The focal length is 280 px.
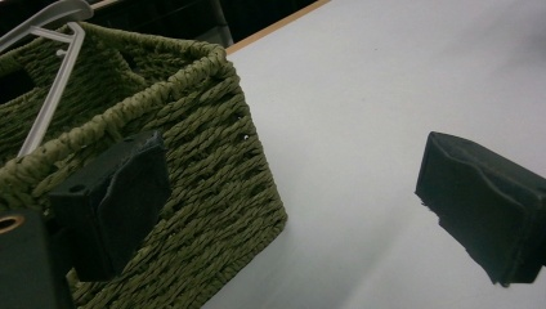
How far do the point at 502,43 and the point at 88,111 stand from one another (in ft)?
1.736

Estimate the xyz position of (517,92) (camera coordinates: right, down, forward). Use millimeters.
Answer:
(205, -53, 233)

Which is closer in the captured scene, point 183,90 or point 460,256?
point 183,90

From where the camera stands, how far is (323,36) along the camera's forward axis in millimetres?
443

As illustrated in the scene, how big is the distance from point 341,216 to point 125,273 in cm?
12.6

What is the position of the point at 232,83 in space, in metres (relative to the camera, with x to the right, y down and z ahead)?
(-0.018, -0.031, 0.122)

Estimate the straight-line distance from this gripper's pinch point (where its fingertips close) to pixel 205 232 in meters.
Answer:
0.069

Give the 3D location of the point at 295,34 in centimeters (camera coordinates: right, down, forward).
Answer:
(3.9, -21.1, 48.7)

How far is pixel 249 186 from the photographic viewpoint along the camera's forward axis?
155 mm

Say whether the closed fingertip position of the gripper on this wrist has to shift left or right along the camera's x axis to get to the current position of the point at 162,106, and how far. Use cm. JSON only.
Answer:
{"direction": "left", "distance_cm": 5.2}

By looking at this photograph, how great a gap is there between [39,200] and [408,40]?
1.324 feet

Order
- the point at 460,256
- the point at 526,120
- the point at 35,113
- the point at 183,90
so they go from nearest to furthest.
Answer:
1. the point at 183,90
2. the point at 460,256
3. the point at 526,120
4. the point at 35,113

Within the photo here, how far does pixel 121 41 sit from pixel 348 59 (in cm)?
26.0

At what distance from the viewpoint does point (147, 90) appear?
0.336 ft

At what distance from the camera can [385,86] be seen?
28.9 cm

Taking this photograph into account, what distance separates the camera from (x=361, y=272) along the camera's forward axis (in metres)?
0.152

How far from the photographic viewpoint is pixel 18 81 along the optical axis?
0.403 m

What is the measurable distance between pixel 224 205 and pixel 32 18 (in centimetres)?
35.2

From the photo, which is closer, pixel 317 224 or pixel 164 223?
pixel 164 223

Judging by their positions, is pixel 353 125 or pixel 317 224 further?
pixel 353 125

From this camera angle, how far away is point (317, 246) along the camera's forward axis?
0.560 feet

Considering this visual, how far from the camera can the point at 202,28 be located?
1743mm

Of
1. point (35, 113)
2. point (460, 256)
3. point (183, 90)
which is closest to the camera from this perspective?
point (183, 90)

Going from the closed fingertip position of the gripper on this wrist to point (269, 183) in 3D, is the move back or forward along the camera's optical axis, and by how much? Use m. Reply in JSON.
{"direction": "forward", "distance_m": 0.053}

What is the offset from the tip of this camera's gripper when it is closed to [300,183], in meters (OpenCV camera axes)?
(0.011, 0.020, 0.102)

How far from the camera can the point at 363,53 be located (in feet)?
1.186

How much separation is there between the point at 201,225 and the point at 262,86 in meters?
0.250
